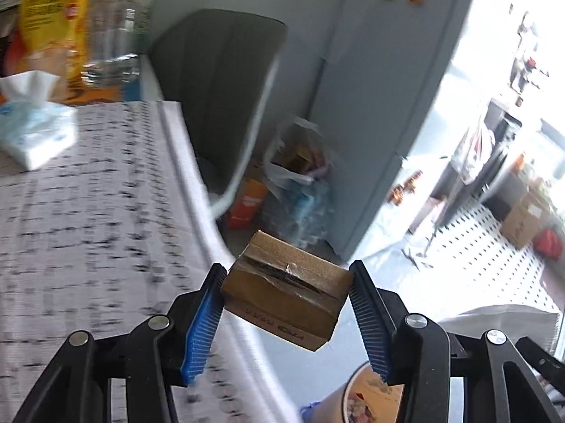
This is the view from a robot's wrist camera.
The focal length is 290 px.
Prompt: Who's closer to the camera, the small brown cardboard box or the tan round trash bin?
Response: The small brown cardboard box.

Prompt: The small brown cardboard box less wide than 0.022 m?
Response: Nope.

